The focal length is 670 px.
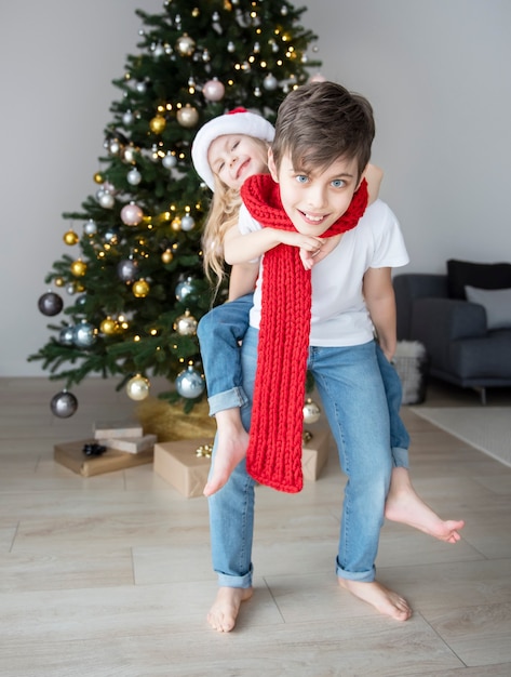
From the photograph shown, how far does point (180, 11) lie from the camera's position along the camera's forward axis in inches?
92.4

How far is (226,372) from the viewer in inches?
53.5

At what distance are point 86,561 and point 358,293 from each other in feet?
3.01

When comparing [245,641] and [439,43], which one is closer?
[245,641]

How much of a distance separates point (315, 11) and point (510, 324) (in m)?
2.05

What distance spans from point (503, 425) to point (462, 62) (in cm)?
236

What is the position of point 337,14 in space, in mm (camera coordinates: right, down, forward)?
(469, -1847, 3852)

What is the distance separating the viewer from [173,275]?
241cm

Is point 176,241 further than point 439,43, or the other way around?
point 439,43

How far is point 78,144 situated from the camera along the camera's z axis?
3.59 meters

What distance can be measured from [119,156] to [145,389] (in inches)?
32.4

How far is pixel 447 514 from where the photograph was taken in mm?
1976

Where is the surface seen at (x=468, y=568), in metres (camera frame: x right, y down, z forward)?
(0.52, 0.56, 1.65)

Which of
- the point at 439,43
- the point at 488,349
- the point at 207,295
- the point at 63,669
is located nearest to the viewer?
the point at 63,669

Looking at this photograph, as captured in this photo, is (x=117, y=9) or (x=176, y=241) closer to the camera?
(x=176, y=241)

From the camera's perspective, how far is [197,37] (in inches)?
93.6

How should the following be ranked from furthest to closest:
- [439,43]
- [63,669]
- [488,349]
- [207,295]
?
[439,43] → [488,349] → [207,295] → [63,669]

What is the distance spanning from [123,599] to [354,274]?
0.85m

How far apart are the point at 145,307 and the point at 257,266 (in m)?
1.01

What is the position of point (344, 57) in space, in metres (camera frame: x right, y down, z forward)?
(0.51, -1.63, 3.92)

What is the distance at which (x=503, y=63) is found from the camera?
164 inches

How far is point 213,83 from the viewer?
223 cm

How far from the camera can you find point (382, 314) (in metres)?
1.43
